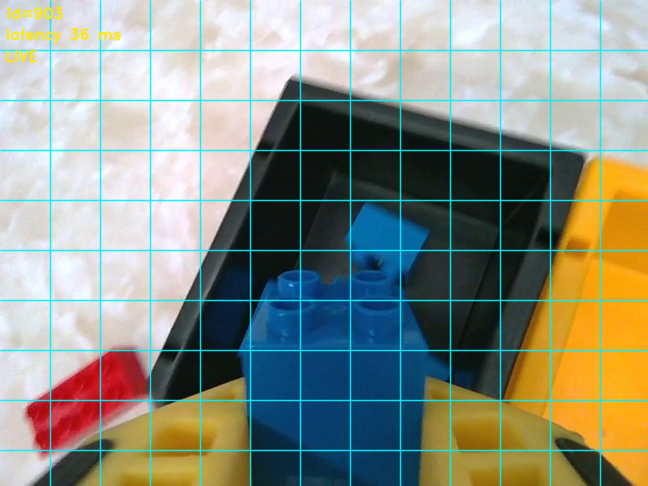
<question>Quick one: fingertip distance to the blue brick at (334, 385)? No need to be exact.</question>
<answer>27 millimeters</answer>
